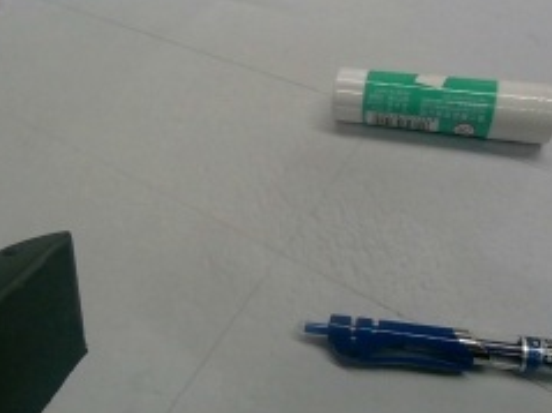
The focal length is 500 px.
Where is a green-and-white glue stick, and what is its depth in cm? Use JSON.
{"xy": [446, 104], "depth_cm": 22.3}
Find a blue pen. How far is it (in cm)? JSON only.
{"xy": [403, 342], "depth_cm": 18.0}
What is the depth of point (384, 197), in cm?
22.6
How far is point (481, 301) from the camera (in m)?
0.19
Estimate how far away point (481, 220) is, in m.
0.21
